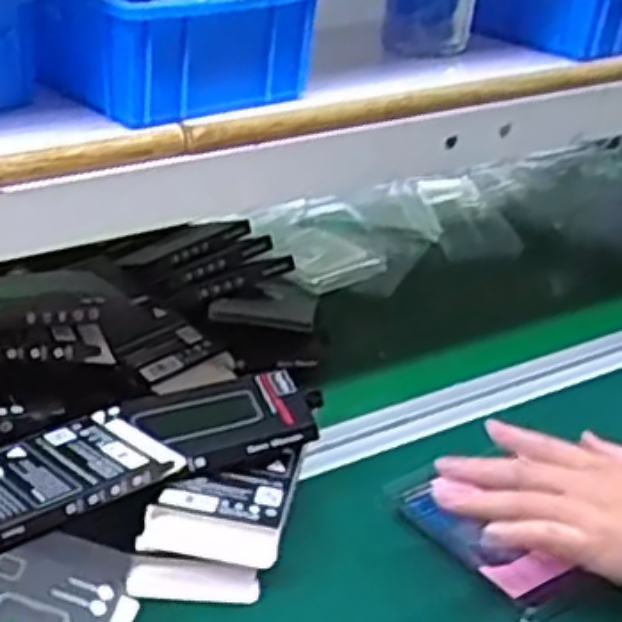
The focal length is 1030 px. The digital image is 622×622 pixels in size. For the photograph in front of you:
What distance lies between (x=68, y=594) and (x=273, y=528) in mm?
125

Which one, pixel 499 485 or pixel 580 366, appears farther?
pixel 580 366

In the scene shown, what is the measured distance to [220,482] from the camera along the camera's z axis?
601 mm

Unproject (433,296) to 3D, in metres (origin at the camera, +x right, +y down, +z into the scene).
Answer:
(0.112, -0.011, 0.992)

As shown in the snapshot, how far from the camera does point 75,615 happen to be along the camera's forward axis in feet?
1.64

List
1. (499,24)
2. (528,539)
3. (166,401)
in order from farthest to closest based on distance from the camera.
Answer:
(499,24) → (166,401) → (528,539)

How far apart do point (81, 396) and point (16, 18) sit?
227 millimetres

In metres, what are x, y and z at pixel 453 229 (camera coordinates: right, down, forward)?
(0.133, -0.076, 1.034)

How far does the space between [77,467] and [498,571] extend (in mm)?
249

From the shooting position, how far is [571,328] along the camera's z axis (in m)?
1.02

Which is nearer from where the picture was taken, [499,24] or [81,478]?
[81,478]

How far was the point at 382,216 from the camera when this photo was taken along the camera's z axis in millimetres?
1059

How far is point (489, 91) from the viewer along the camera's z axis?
2.377ft

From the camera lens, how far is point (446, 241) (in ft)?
3.33

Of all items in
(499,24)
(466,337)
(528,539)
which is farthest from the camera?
(466,337)

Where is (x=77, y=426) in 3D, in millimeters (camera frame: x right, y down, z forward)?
(-141, 69, 611)

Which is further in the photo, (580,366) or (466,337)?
(466,337)

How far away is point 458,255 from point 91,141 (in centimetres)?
53.6

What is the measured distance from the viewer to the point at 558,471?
61.4cm

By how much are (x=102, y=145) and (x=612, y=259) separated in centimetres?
63.4

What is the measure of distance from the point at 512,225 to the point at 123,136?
0.60 metres

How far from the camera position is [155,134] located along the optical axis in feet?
1.82

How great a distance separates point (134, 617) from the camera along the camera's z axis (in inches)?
21.47
